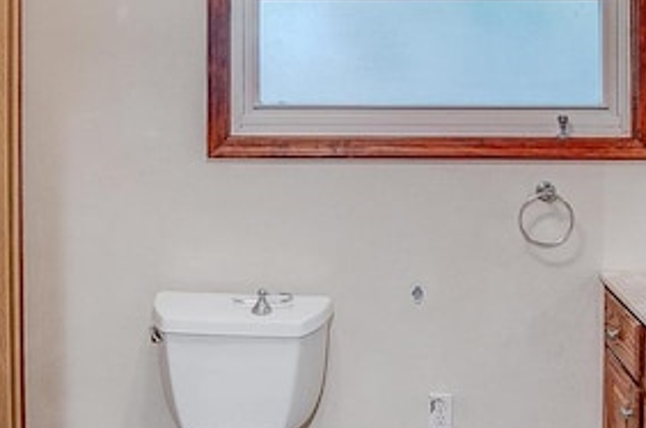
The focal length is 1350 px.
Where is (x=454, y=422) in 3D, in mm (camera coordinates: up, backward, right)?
(-592, -3812, 375)

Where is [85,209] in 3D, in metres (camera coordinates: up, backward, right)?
(0.01, -3.79, -0.66)

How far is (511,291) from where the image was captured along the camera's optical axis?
12.4ft

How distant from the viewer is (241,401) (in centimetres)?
341

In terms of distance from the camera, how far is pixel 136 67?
12.4 feet

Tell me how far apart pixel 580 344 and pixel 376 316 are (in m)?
0.58

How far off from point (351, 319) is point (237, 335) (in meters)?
0.50

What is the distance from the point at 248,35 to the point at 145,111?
13.9 inches

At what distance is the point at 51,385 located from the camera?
150 inches

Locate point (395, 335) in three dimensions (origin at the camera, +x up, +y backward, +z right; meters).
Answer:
(-0.34, -3.80, 0.20)

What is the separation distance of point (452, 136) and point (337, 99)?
34 centimetres

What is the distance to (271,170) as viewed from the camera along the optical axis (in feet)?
12.4

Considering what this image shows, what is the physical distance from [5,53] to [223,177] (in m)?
0.67

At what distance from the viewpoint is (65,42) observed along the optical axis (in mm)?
3766

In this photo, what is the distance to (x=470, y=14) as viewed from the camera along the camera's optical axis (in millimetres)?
3782

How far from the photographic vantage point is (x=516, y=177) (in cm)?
376

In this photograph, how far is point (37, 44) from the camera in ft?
12.4

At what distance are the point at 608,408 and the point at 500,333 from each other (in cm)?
36
